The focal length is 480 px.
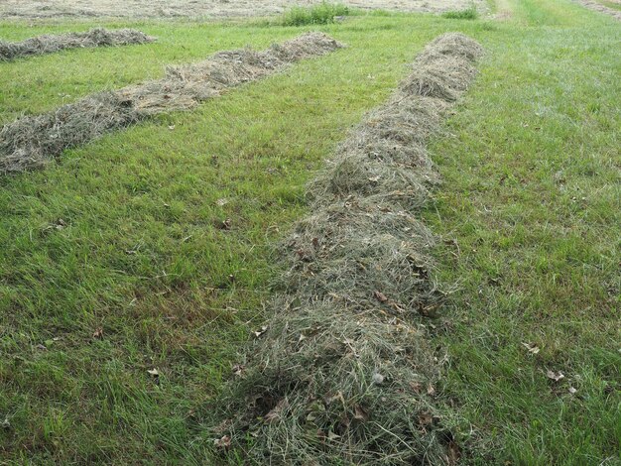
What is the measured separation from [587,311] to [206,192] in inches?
153

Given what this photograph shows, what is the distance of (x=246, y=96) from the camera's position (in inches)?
352

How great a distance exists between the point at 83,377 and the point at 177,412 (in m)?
0.74

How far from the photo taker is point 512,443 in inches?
102

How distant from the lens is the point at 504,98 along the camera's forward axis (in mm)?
8570

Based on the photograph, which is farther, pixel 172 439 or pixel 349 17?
pixel 349 17

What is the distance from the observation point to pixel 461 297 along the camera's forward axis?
12.4 feet

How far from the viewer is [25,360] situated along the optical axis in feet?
10.7

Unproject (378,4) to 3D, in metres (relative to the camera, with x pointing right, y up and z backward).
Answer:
(3.65, 12.29, -25.91)

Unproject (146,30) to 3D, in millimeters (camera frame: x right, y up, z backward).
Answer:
(-5764, 7123, -16922)

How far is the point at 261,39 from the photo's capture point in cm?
1519

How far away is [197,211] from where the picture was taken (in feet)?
16.7

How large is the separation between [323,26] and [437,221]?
1534cm

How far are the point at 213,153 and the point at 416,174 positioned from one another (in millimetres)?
2708

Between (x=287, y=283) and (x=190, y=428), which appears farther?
(x=287, y=283)

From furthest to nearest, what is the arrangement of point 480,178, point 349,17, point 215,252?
point 349,17 > point 480,178 > point 215,252

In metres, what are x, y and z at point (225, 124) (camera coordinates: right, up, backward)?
(-1.33, 1.70, -7.54)

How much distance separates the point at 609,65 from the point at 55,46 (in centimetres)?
1375

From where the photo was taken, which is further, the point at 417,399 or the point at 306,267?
the point at 306,267

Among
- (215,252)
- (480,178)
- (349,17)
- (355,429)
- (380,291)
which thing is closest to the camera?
(355,429)

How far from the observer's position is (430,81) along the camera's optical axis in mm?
8891

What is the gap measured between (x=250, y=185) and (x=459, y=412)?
11.7ft

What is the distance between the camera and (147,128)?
24.0ft
